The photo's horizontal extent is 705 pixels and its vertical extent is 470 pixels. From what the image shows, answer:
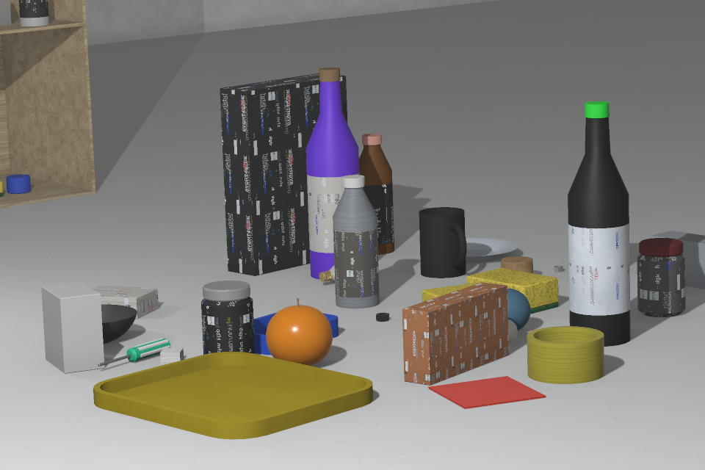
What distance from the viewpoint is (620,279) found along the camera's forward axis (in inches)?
112.51

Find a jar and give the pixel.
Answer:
[661,277]

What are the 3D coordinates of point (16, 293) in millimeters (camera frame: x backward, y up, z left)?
(-3292, -84, 481)

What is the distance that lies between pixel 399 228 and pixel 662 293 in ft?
2.506

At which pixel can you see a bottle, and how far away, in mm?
[378,189], 3458 mm

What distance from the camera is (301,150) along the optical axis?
3.389 m

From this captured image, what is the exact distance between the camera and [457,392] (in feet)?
8.739

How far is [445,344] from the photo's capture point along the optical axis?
8.938 feet

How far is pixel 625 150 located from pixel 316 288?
127.1cm

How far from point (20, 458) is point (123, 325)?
19.93 inches

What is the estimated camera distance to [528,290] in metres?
3.045

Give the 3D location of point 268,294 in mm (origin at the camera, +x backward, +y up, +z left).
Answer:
(-3226, -84, 118)

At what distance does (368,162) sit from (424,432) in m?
1.000

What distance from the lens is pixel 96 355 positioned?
283.4 centimetres

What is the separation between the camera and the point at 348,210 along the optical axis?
3103 mm

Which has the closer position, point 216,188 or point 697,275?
point 697,275

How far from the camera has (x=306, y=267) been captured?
11.157ft

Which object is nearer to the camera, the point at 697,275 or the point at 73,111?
the point at 697,275

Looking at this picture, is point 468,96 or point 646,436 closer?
point 646,436
